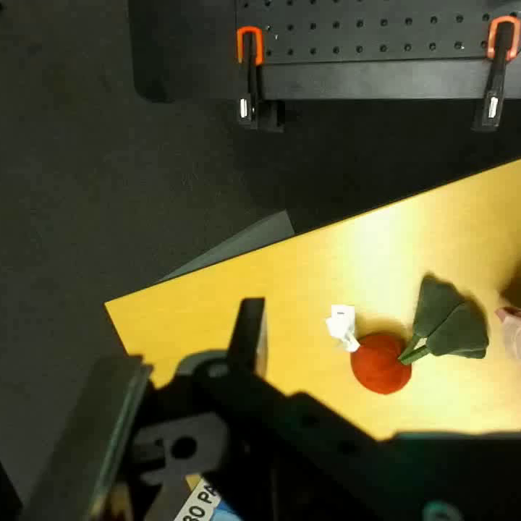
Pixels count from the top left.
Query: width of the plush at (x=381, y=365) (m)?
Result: 0.066 meters
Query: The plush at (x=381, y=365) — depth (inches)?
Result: 28.3 inches
